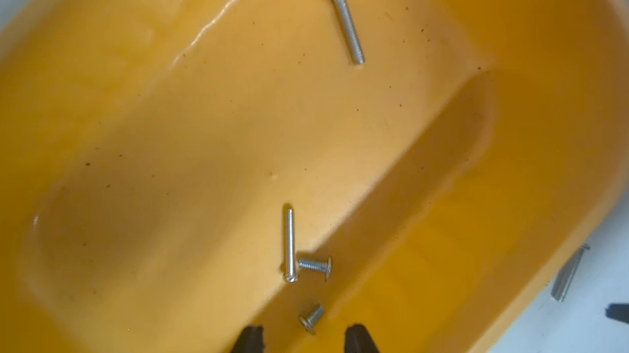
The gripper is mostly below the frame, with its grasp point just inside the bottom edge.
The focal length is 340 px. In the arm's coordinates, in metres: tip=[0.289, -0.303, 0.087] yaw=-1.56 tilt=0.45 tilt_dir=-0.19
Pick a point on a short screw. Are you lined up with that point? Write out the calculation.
Short screw: pixel (313, 316)
Where the gripper would land: (293, 256)
Error right in the image: about 0.010 m
Error up in the image: about -0.027 m
Image right, in the arm's axes = (cos(yaw), sin(yaw)) = (cos(-1.56), sin(-1.56)) = (0.011, -1.000)
Image up, in the arm's axes = (-sin(yaw), cos(yaw)) = (1.000, 0.011)
Move = error right * image right + error up * image up = 0.010 * (0.011, -1.000) + (-0.027) * (1.000, 0.011) = (-0.027, -0.010) m
New position = tip + move = (0.289, -0.303) + (-0.027, -0.010) = (0.262, -0.313) m
Distance to move = sqrt((-0.027)^2 + (-0.010)^2) = 0.029 m
Lined up (within 0.02 m)? 0.029 >= 0.02, so no
